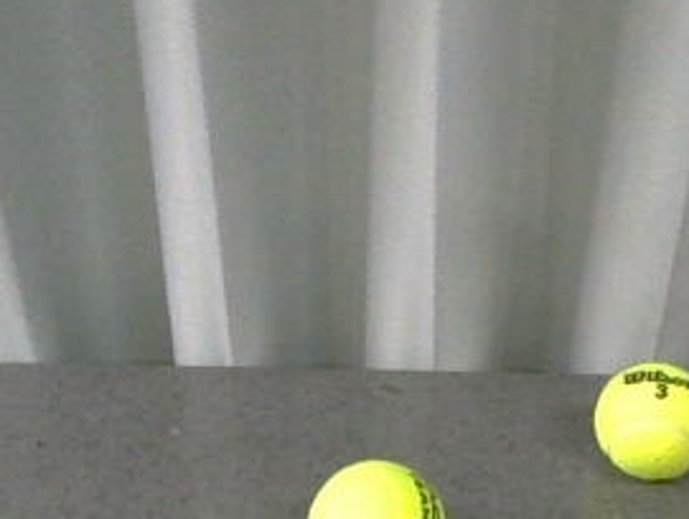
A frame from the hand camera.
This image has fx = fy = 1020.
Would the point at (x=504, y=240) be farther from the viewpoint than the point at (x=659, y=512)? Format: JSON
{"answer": true}
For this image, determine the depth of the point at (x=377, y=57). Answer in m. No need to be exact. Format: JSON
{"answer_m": 0.62}
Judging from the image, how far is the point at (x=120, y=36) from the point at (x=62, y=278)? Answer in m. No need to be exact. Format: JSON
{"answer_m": 0.17}
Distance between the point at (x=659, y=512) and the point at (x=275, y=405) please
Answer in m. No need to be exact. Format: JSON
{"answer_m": 0.25}
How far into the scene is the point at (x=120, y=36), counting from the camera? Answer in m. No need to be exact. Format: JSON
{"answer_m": 0.63}
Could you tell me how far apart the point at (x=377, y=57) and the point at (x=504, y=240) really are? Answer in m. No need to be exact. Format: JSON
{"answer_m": 0.14}
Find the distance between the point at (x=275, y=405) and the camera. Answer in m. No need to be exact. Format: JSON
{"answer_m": 0.66}
